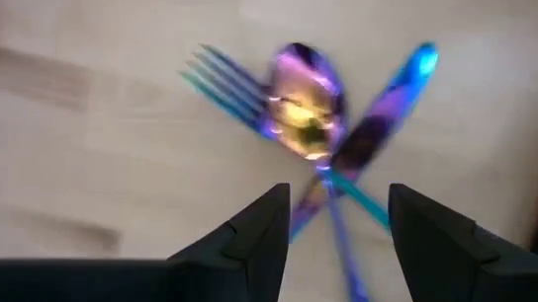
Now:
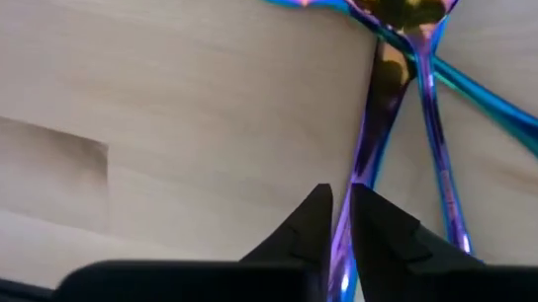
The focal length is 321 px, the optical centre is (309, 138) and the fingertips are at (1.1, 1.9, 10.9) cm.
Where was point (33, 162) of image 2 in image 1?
[64, 246]
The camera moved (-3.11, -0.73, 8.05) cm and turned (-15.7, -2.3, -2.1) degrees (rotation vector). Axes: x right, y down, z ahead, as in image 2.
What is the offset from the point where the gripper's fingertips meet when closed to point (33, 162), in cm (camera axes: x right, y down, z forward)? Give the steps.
Same point in image 1: (64, 246)
Lens distortion: small
Without the rotation = (64, 246) rotated by (15.7, 2.3, 2.1) degrees = (93, 145)
Disparity in x = 93 − 33 = 60 px
Pixels from centre = 93 − 309 = -216 px
Depth = (focal length × move right − pixels from centre × move ahead) / disparity = (321 × (-3.11) − (-216) × 8.05) / 60 = (-998.31 − (-1738.8)) / 60 = 740.49 / 60 = 12.3 cm
Right of the camera ≈ -10.8 cm
Down from the camera ≈ 0.9 cm
From the fingertips = (right, down, depth) − fingertips = (-10.8, 0.9, 12.3) − (1.1, 1.9, 10.9) = (-11.9, -1.0, 1.4) cm
Would closing now pinch that exact spot? no
